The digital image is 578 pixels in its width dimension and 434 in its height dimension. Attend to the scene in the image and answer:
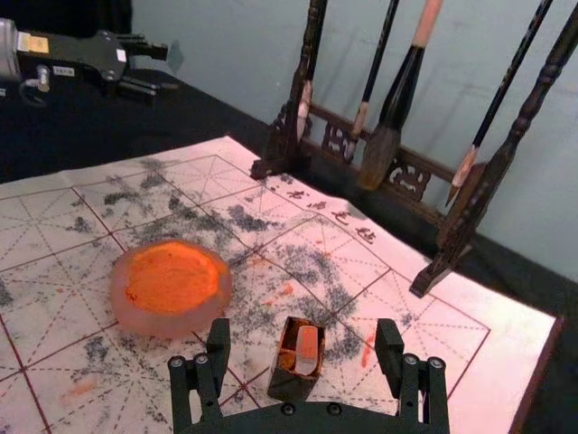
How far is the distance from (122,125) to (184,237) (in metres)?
0.295

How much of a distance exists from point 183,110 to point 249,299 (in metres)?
0.456

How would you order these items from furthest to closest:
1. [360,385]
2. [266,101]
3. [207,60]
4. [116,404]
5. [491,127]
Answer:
[207,60] → [266,101] → [491,127] → [360,385] → [116,404]

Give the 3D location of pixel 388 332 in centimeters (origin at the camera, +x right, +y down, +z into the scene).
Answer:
(4.4, 5.0, 15.3)

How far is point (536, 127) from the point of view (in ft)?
1.237

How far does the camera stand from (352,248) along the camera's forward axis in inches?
14.65

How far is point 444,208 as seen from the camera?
1.488ft

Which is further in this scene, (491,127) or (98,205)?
(491,127)

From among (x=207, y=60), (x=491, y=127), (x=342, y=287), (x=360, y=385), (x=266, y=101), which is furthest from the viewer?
(x=207, y=60)

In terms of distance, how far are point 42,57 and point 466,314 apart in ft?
1.535

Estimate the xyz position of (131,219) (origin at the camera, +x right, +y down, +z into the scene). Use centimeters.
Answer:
(-15.9, 0.2, 36.2)

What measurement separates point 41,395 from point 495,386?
30.7 cm

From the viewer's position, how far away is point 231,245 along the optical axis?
0.353 meters

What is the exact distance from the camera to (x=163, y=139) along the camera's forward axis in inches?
20.87

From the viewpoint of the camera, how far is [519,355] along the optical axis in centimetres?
28.8

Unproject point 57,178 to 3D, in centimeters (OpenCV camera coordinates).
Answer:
(-26.0, -4.4, 40.0)

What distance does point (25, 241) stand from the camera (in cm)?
31.2

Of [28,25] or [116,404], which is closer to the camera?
[116,404]

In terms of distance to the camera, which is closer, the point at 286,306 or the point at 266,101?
the point at 286,306

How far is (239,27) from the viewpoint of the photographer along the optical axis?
63.6 centimetres

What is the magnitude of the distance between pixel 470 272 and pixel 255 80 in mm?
484

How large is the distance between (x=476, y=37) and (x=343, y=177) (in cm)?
22.8

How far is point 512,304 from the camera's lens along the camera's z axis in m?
0.336
